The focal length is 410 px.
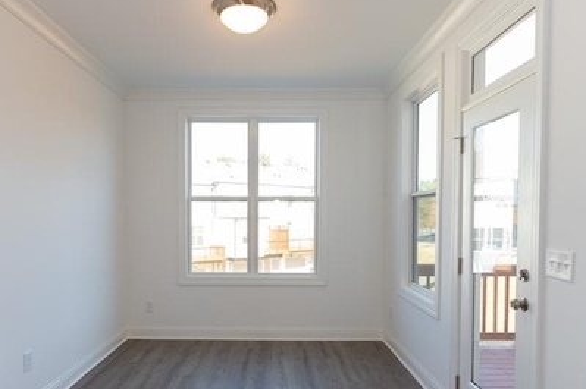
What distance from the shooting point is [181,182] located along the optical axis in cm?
449

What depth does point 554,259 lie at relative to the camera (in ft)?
6.04

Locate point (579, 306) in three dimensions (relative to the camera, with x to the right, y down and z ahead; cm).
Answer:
(114, 45, 169)

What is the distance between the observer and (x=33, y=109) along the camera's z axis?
276 cm

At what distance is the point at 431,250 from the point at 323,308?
4.88 feet

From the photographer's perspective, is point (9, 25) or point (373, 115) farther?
point (373, 115)

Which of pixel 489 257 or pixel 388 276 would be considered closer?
pixel 489 257

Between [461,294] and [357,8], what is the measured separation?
197cm

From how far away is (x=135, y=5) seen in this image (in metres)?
2.72

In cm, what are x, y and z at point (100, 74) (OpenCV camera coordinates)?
(-176, -108, 380)

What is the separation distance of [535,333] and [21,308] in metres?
2.93

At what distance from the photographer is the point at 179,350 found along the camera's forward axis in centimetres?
400

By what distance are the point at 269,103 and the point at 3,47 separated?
8.39ft

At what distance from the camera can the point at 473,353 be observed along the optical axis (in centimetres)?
257

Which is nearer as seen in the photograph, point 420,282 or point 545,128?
point 545,128

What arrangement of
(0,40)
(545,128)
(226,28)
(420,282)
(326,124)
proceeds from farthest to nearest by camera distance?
1. (326,124)
2. (420,282)
3. (226,28)
4. (0,40)
5. (545,128)

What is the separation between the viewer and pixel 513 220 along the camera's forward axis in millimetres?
2236

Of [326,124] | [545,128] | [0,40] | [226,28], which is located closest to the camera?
[545,128]

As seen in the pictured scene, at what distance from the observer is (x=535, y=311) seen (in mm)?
1922

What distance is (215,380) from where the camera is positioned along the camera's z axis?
10.7ft

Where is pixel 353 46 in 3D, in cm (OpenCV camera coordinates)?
(47, -117, 347)

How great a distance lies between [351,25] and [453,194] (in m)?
1.39

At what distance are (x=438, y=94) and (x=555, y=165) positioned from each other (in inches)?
59.5
